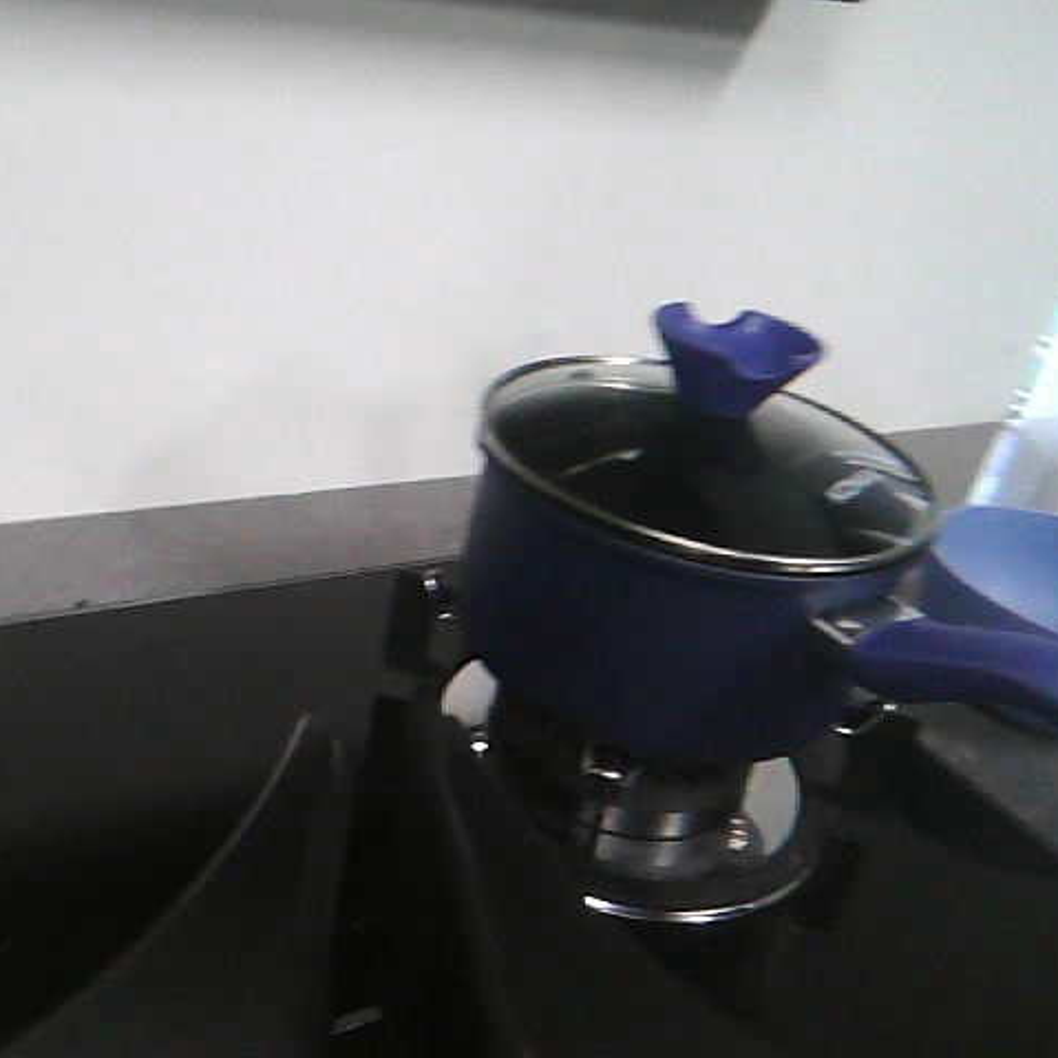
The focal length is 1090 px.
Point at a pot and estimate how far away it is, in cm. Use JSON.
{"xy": [694, 540], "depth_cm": 34.0}
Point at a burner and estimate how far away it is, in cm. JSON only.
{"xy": [670, 842], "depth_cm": 40.2}
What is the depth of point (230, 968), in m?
0.068
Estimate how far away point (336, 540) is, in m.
0.611
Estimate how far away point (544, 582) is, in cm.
37.9
